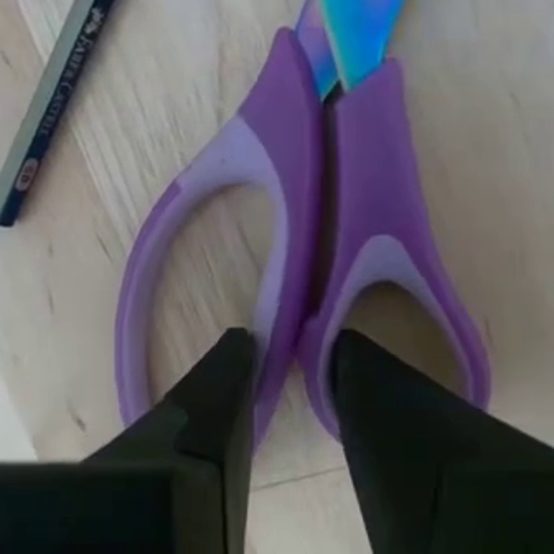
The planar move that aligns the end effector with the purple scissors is 7 mm left and 41 mm up.
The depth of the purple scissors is 95 mm.
